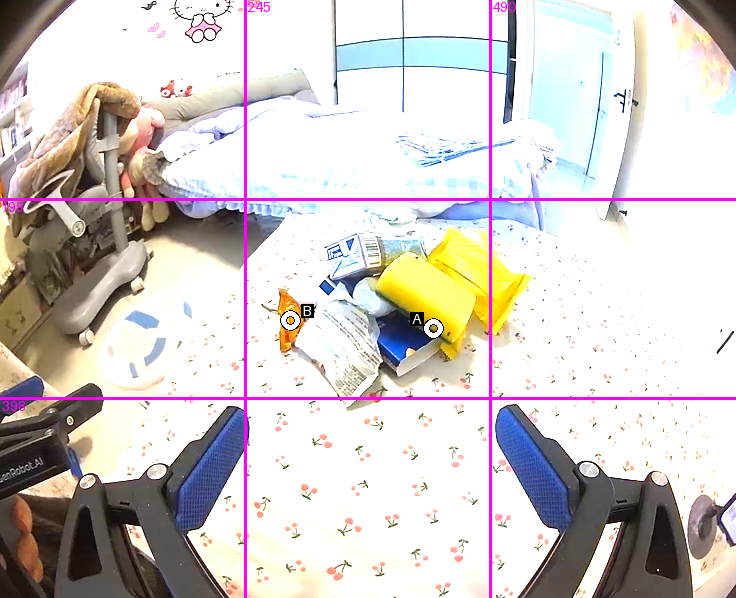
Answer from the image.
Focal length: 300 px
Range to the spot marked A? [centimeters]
25.1 cm, roughly.
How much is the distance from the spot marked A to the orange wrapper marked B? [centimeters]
Just about 15.6 cm.
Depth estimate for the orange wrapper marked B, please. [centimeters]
It's about 31.4 cm away.
